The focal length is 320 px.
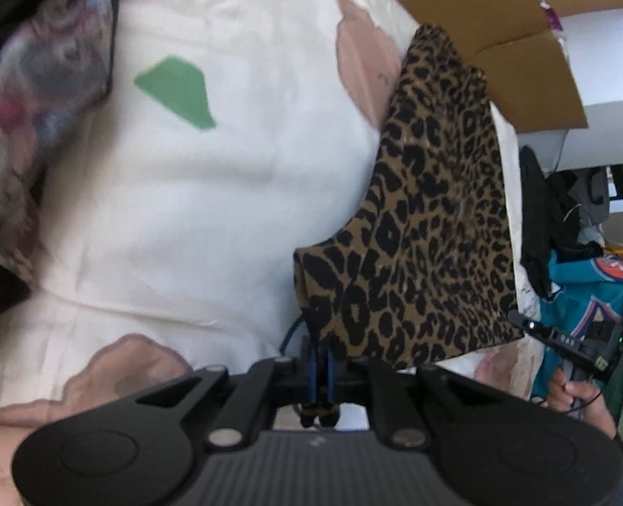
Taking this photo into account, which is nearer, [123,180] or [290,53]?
[123,180]

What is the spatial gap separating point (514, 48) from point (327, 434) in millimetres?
534

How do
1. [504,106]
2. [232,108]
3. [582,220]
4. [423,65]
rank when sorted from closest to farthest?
[232,108]
[423,65]
[504,106]
[582,220]

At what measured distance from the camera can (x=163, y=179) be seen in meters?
0.126

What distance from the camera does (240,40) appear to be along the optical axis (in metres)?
0.157

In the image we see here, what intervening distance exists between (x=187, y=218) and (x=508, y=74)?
53.2cm

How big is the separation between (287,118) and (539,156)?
678 millimetres

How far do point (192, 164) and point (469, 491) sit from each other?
153 millimetres

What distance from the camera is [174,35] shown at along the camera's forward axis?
131 millimetres

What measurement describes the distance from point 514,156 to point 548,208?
0.669 ft

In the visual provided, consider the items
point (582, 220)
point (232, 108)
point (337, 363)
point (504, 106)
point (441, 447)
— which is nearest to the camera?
point (441, 447)

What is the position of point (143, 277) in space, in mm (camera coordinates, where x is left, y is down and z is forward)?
(71, 10, 119)

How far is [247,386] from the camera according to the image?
81 mm

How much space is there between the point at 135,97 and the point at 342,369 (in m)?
0.151

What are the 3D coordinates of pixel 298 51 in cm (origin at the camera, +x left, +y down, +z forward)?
(1.0, -14.0, 18.5)

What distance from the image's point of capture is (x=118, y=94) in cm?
11.5

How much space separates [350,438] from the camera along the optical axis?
0.192ft

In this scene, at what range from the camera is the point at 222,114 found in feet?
0.486

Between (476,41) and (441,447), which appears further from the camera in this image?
(476,41)

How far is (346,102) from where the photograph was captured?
208mm

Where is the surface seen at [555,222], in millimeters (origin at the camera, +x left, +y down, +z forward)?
(-599, -86, 599)

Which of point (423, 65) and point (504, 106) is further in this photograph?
point (504, 106)

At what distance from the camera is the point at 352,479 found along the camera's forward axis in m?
0.046
